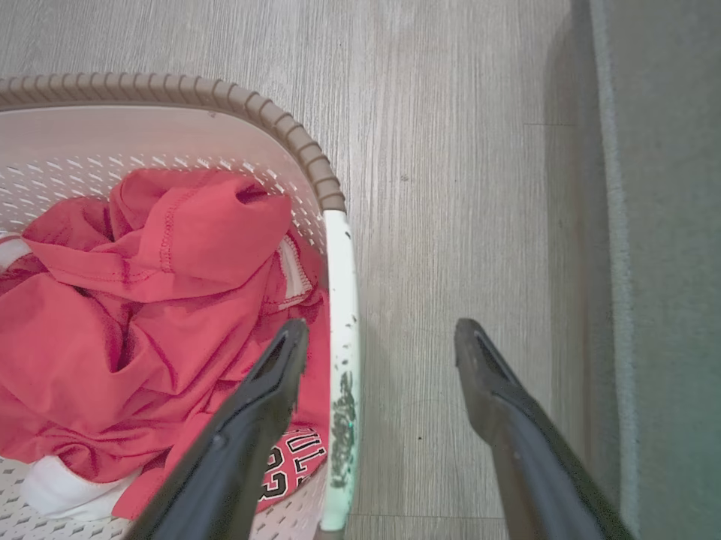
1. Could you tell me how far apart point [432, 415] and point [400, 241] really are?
approximately 0.138 m
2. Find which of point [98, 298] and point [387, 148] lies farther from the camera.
point [387, 148]
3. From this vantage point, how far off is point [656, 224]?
approximately 0.128 m
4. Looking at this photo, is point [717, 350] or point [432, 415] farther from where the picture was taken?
point [432, 415]
